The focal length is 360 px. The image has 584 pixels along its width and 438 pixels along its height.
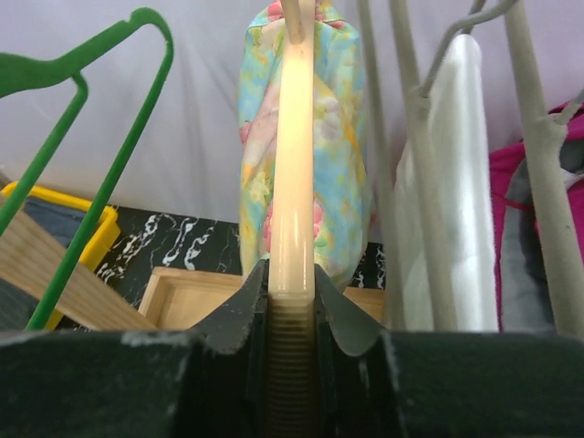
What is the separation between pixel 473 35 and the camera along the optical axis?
0.33 m

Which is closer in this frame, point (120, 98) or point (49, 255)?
point (49, 255)

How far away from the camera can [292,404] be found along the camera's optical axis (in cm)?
9.8

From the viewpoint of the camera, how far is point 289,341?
10.3cm

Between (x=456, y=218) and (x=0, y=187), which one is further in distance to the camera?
(x=0, y=187)

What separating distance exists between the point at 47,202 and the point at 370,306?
0.64 meters

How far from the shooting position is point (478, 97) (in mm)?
224

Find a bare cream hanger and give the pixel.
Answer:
(292, 165)

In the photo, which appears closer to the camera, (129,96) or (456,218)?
(456,218)

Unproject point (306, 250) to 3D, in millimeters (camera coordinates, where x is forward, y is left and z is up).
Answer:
(113, -3, -9)

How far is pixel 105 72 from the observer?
0.44 m

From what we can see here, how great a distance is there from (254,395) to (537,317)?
0.23 metres

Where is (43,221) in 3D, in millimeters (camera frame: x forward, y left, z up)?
(665, 475, 3)

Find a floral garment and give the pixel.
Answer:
[338,137]

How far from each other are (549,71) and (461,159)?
234 millimetres

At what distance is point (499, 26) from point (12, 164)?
798mm

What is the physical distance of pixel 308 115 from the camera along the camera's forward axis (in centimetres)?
13.8

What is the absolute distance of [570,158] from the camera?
23.2 centimetres

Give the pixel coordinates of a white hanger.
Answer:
[422, 182]

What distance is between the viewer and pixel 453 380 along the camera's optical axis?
0.03 m
